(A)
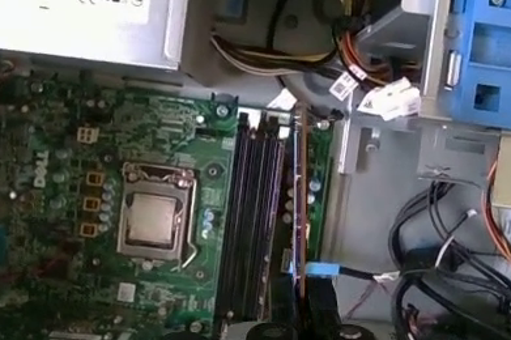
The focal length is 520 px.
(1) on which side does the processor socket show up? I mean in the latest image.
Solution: left
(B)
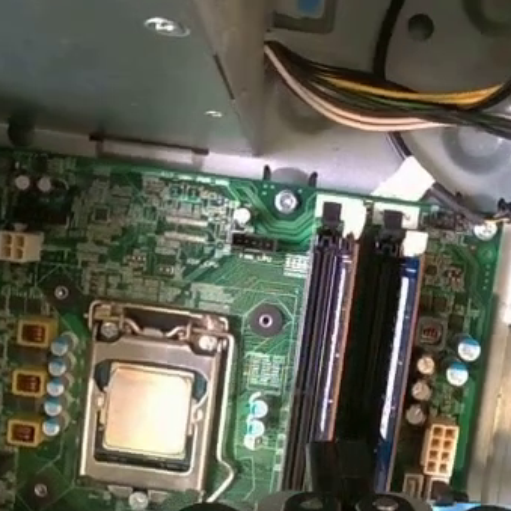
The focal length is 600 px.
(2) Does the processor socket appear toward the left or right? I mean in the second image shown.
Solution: left
